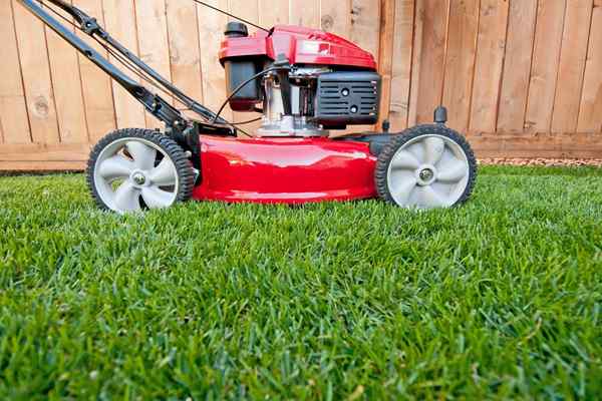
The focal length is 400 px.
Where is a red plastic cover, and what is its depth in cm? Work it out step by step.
Location: (298, 47)
Edge pixels: (222, 43), (372, 57)
Apparent span = sqrt((372 - 222)**2 + (57 - 43)**2) = 151 px
Actual span ~ 33.2 cm
Depth = focal length * actual span / apparent span = 400 * 33.2 / 151 = 87.9 cm
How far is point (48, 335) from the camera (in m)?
0.42
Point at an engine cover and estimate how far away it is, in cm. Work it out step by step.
Location: (347, 98)
Edge pixels: (316, 107), (379, 89)
Apparent span = sqrt((379 - 316)**2 + (107 - 89)**2) = 66 px
Actual span ~ 14.1 cm
Depth = focal length * actual span / apparent span = 400 * 14.1 / 66 = 85.5 cm
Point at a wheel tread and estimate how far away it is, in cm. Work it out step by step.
Location: (156, 139)
Edge pixels: (89, 156), (191, 165)
Apparent span = sqrt((191 - 89)**2 + (165 - 156)**2) = 102 px
Actual span ~ 20.2 cm
Depth = focal length * actual span / apparent span = 400 * 20.2 / 102 = 79.2 cm
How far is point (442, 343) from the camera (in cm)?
42.2
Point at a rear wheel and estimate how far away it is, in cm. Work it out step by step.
Location: (138, 171)
Edge pixels: (87, 169), (193, 173)
Apparent span = sqrt((193 - 87)**2 + (173 - 169)**2) = 106 px
Actual span ~ 21.6 cm
Depth = focal length * actual span / apparent span = 400 * 21.6 / 106 = 81.5 cm
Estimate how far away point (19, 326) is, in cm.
42.5
